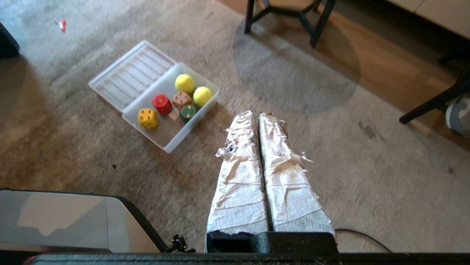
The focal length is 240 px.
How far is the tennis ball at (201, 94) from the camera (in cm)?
78.0
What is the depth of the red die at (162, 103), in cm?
78.9
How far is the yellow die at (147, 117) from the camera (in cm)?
78.0
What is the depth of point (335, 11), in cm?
107.7
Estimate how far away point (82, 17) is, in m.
0.98
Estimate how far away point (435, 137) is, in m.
0.85
